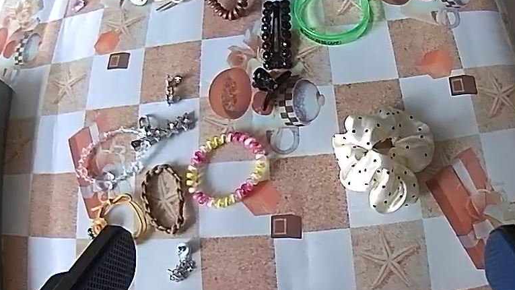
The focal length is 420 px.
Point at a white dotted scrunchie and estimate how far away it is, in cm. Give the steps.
Pixel: (380, 149)
Edge pixels: (376, 111), (397, 208)
Size in pixels = sqrt((397 - 376)**2 + (208 - 111)**2) = 99 px
Actual size ~ 8.0 cm
Depth = focal length * actual size / size in pixels = 420 * 8.0 / 99 = 33.9 cm
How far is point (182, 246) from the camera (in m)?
0.33
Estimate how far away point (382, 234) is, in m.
0.33
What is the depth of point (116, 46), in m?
0.42
